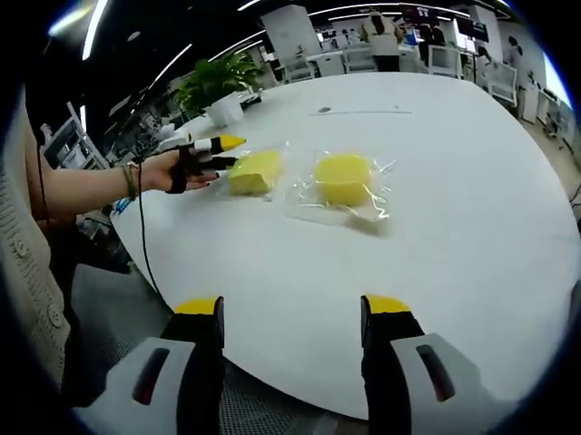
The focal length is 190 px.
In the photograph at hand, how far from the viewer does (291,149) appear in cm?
40.4

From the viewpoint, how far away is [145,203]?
569mm

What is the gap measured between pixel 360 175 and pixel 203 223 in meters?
0.29

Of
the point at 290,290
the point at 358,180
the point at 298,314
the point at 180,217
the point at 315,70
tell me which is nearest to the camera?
the point at 298,314

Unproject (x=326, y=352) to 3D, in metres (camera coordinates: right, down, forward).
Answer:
(0.033, 0.133, 0.147)

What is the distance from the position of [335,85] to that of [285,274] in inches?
31.92

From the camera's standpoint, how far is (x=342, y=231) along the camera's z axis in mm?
231

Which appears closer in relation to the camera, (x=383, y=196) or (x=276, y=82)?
(x=383, y=196)

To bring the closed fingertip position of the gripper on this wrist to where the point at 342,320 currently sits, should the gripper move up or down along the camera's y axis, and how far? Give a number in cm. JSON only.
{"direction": "down", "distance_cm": 4.9}

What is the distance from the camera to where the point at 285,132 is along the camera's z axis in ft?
1.56

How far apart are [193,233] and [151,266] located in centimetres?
13.7

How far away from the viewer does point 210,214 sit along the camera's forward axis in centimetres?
35.4

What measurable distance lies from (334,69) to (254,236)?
3.16m

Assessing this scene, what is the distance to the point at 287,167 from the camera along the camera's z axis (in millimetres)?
364

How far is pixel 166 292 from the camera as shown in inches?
10.25

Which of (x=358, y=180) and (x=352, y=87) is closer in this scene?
(x=358, y=180)

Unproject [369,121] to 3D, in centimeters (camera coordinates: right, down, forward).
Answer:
(18.1, -21.7, 38.5)

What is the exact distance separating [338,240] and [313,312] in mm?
90

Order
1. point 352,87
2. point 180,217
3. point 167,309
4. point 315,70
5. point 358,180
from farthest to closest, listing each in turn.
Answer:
point 315,70 > point 352,87 > point 180,217 > point 167,309 > point 358,180

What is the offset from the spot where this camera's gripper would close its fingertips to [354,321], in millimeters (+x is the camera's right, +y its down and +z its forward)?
(50, 49, 31)

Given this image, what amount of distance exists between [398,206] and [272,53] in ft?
19.41

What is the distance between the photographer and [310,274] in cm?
21.0

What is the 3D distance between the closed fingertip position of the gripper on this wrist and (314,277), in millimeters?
80

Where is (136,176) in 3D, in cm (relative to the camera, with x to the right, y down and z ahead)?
(-29.2, -7.3, 26.9)

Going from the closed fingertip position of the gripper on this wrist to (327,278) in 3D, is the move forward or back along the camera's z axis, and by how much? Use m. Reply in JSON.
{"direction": "forward", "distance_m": 0.072}

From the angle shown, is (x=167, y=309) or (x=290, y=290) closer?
(x=290, y=290)

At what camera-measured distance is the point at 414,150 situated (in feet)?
0.91
